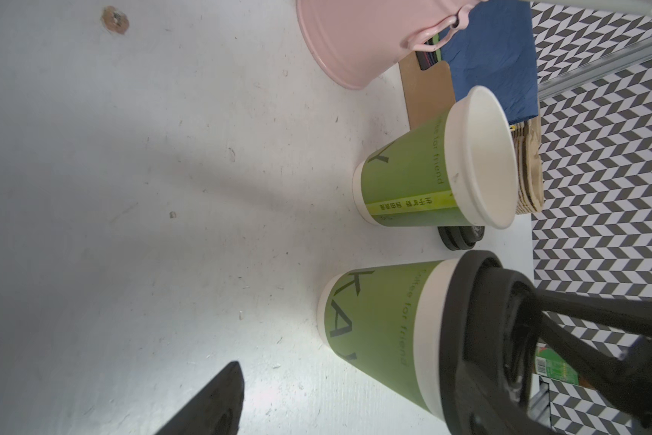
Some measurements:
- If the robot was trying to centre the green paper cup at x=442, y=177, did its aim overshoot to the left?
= yes
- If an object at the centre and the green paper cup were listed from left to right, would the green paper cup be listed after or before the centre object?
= after
